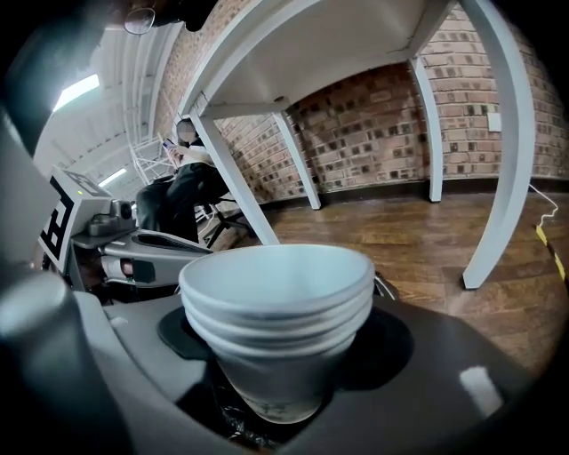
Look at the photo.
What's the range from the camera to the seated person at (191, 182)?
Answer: Estimated at 681 mm.
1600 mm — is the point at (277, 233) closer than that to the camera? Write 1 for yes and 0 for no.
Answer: 1
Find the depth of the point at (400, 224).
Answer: Somewhere near 461 mm.
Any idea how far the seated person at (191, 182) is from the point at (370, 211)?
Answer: I get 994 mm.
